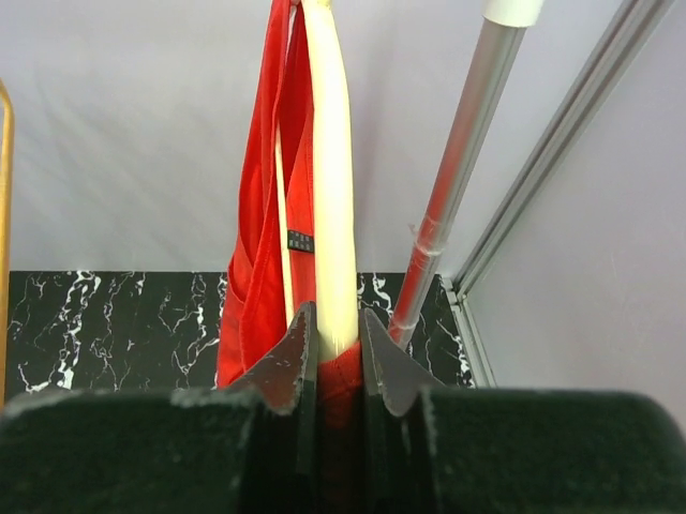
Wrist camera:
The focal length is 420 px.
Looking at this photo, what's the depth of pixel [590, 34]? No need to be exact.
About 0.45 m.
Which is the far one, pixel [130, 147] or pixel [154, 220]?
Pixel [154, 220].
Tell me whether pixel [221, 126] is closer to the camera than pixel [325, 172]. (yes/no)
No.
